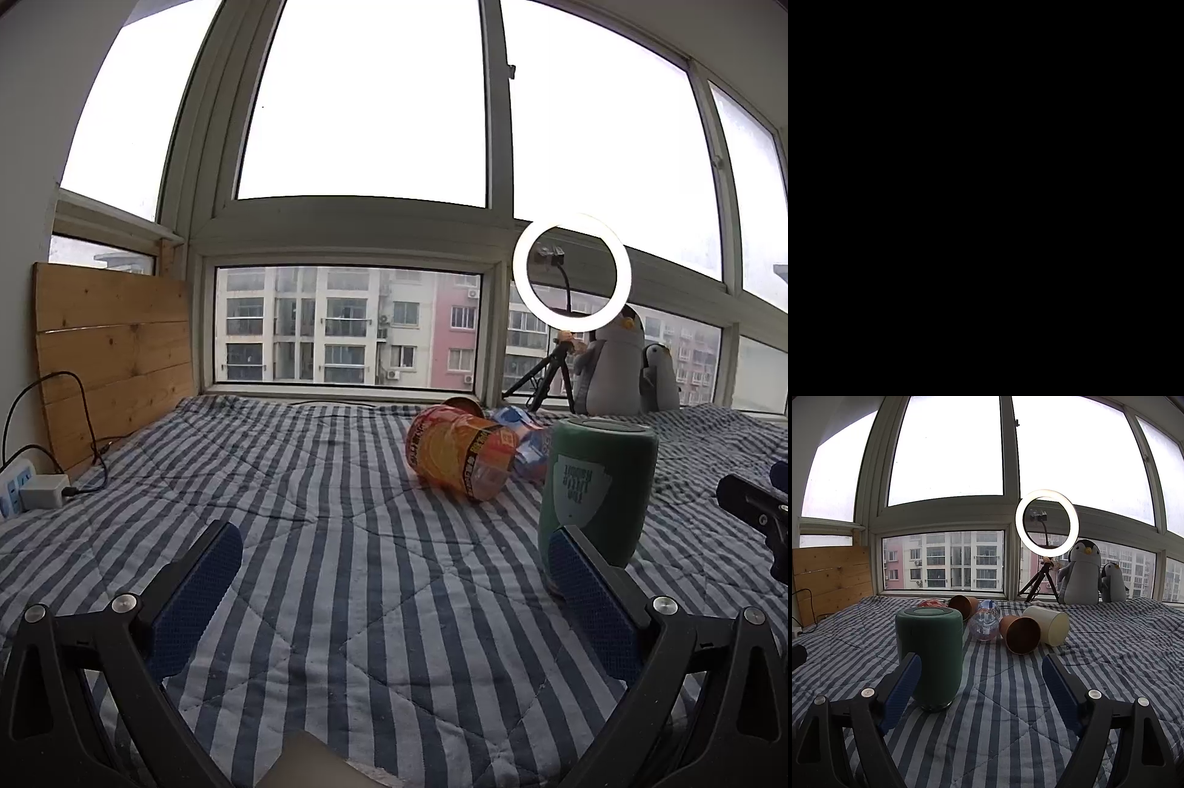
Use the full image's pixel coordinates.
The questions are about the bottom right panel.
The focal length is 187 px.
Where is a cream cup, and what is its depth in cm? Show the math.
Position in the image: (1048, 625)
Endpoints: (1040, 642), (1048, 609)
Size in pixels = sqrt((1048 - 1040)^2 + (642 - 609)^2) = 34 px
Physical size: about 6.8 cm
Depth = focal length * physical size / size in pixels = 187 * 6.8 / 34 = 37.4 cm
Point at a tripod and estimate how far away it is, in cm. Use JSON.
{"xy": [1045, 568], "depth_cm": 67.6}
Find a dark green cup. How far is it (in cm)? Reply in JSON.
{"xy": [929, 655], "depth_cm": 17.3}
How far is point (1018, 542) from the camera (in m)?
0.756
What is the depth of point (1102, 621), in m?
0.499
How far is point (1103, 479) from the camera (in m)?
0.630
